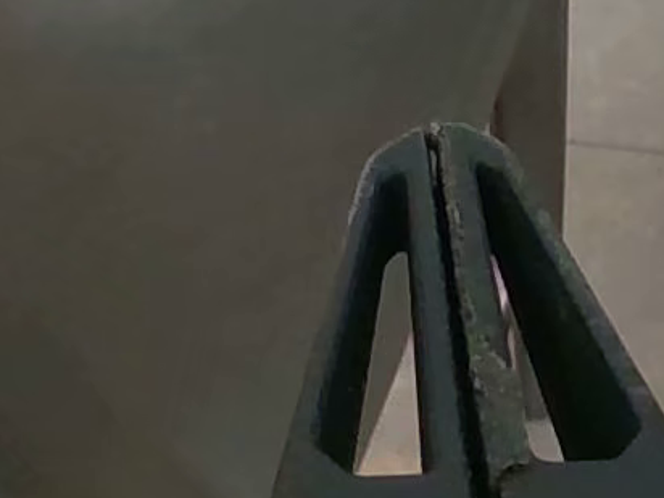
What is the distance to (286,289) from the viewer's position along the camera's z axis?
0.316 m

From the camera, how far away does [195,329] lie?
309 millimetres

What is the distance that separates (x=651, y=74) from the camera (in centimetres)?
111.9

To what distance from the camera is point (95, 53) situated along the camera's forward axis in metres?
0.376

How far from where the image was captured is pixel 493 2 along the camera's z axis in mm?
364

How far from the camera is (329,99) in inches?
13.79

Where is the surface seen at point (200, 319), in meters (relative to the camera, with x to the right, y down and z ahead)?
(-0.039, 0.021, 0.311)

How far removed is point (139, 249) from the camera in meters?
0.327

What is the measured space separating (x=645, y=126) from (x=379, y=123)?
2.633 feet

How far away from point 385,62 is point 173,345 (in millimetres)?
124

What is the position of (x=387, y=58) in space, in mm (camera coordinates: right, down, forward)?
(20, -67, 357)

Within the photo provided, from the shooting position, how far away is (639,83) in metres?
1.115

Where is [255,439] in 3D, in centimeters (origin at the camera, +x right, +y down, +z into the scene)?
(-2.1, 5.2, 29.0)

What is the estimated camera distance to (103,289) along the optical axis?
320mm
